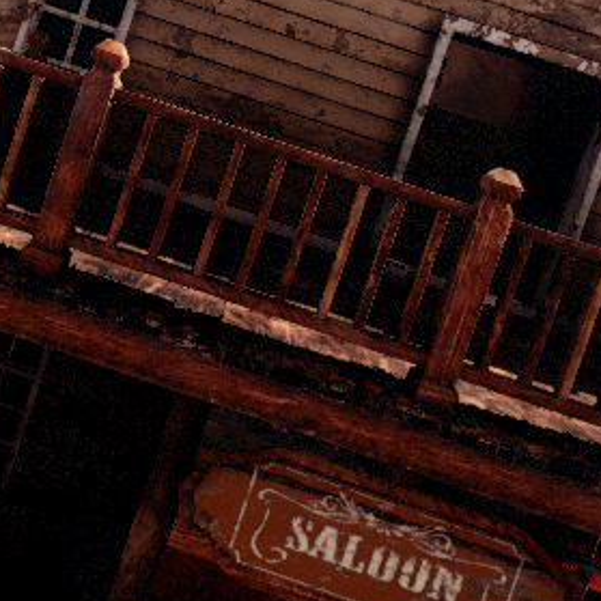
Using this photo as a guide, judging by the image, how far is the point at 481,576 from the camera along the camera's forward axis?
11.4ft

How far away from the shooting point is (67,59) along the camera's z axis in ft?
19.2

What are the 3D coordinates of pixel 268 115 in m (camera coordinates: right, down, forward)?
(-0.29, -1.69, 6.04)

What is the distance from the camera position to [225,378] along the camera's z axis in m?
3.17

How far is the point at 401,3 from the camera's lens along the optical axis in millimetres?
5872

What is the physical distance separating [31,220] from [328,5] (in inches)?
152

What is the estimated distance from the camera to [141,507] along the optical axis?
3932 millimetres

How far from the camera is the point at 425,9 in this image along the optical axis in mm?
5902

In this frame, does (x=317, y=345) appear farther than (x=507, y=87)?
No

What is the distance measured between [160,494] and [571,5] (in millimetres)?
5251

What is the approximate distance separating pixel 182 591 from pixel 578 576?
215 inches

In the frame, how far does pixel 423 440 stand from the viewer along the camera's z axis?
130 inches

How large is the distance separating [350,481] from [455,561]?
0.58 meters

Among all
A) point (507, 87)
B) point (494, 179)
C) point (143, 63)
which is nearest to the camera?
point (494, 179)

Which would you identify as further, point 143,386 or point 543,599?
point 143,386

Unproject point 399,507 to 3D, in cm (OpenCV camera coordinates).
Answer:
(42, 86, 337)

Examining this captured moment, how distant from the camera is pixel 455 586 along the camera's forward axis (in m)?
3.47

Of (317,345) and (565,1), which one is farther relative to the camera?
(565,1)

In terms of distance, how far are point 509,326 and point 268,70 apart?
310cm

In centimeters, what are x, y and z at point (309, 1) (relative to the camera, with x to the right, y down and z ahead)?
(9, -269, 581)

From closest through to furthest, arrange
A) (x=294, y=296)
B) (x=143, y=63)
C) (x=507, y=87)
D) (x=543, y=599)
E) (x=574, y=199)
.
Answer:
(x=543, y=599) < (x=294, y=296) < (x=143, y=63) < (x=574, y=199) < (x=507, y=87)

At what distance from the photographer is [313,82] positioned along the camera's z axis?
5997 mm

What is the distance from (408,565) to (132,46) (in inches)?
181
